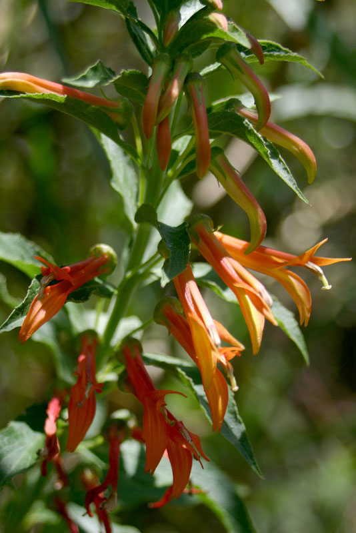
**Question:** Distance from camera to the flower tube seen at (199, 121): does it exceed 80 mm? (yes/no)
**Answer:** yes

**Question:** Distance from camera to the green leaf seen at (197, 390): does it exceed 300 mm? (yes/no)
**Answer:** no

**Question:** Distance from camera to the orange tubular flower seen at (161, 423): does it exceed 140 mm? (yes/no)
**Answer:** yes

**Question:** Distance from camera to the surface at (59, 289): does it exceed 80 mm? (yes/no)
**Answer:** yes

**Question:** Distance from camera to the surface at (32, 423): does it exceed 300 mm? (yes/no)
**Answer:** no

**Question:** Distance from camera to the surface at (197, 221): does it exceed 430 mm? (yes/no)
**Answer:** no

